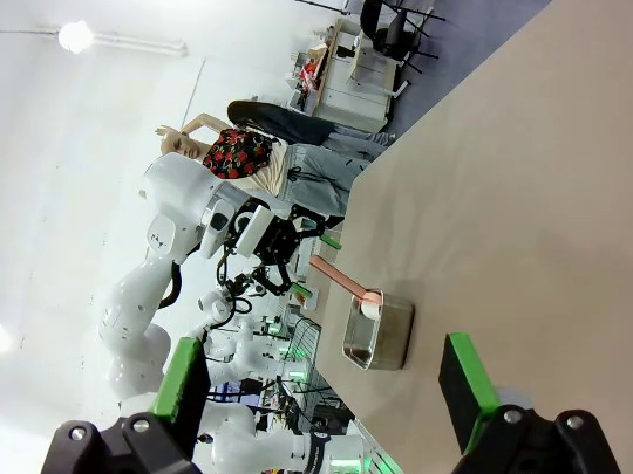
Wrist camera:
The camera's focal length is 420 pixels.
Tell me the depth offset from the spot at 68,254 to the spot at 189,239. -3.20 metres
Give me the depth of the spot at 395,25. 3.01 metres
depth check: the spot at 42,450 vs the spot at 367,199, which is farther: the spot at 42,450
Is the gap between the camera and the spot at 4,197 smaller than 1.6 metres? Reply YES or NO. NO
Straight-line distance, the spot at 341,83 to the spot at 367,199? 3.33 metres
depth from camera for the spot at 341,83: 4.08 metres
